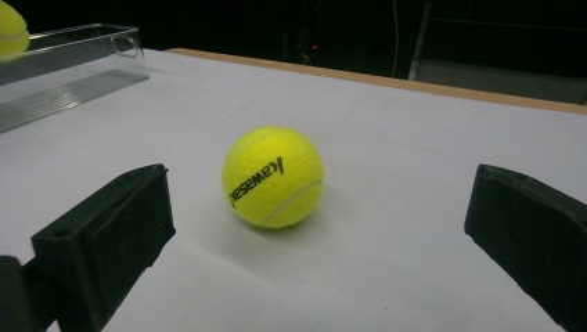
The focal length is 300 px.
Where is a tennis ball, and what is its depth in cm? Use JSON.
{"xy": [272, 172], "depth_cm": 16.7}
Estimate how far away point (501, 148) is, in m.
0.287
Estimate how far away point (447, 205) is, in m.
0.224
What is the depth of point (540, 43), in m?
1.225
